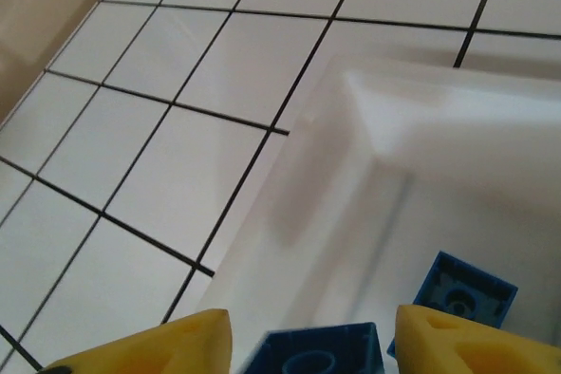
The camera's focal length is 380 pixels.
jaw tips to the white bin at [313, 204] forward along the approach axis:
0.07 m
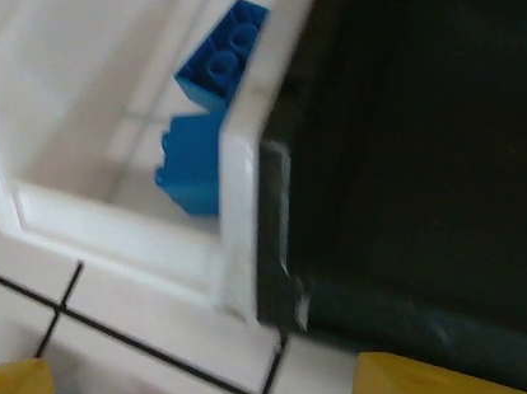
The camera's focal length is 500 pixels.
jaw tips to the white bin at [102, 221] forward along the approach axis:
0.09 m
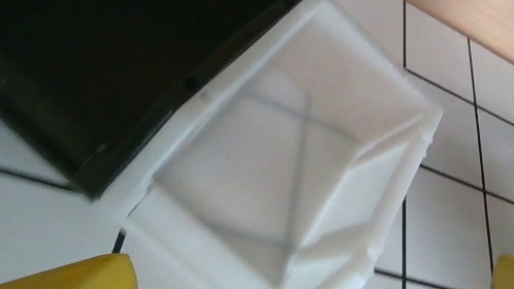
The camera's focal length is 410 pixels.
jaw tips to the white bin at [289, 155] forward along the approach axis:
0.19 m
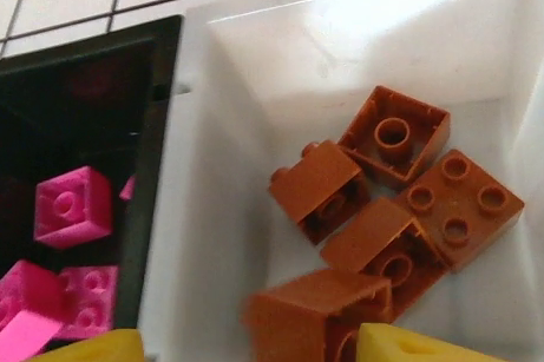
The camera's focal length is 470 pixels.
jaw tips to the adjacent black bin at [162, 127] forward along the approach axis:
0.08 m
